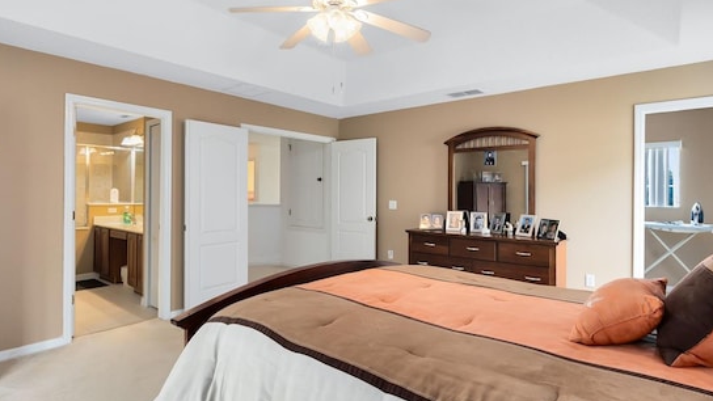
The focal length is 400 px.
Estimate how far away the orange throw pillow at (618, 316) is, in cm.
131.3
